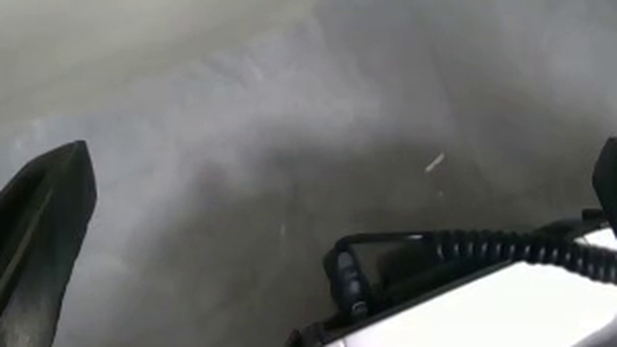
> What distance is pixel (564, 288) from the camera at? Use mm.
Approximately 439 millimeters.
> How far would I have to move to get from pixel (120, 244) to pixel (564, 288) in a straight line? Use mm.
Approximately 402 millimeters.
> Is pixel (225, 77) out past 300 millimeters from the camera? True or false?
True.
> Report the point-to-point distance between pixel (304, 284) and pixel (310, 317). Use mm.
Approximately 33 millimeters.
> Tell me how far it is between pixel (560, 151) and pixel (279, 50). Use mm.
Approximately 302 millimeters.
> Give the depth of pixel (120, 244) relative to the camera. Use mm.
Approximately 642 millimeters.
